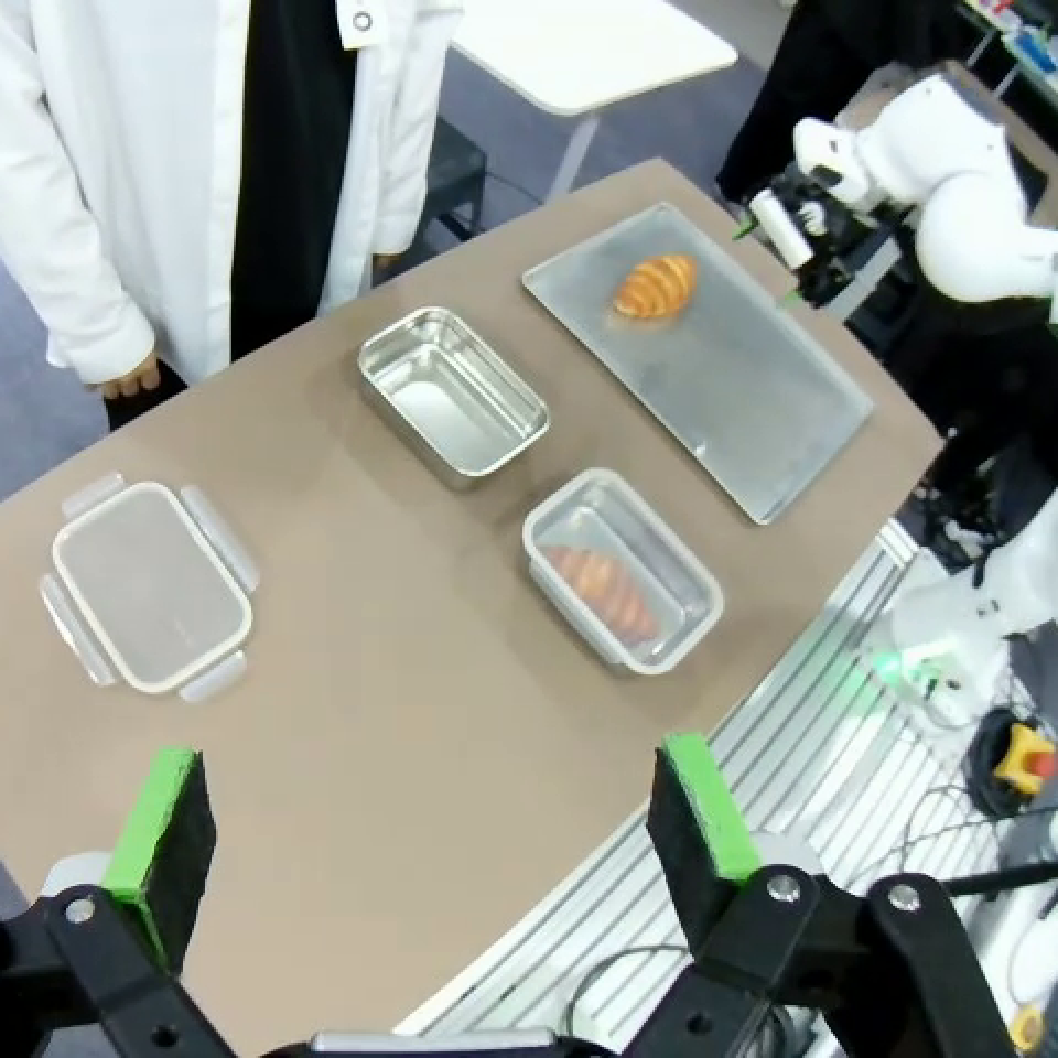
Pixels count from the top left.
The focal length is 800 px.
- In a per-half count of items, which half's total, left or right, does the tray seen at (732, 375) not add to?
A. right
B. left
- B
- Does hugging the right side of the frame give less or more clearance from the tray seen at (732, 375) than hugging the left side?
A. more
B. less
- B
